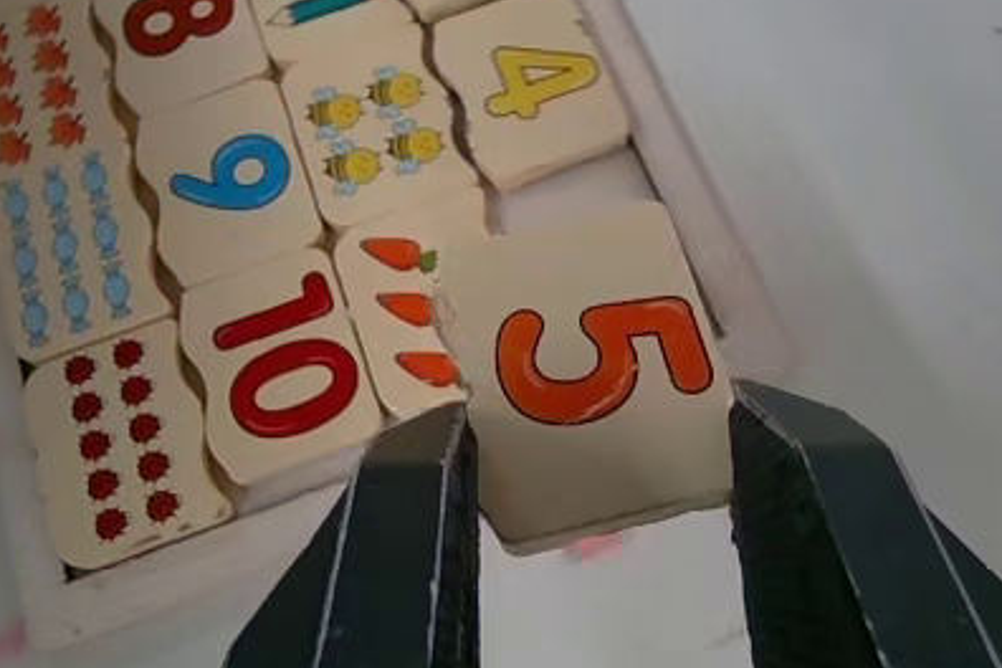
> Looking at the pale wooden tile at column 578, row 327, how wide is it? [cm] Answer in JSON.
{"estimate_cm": 2.5}
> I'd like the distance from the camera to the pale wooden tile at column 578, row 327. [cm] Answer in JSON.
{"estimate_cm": 10.3}
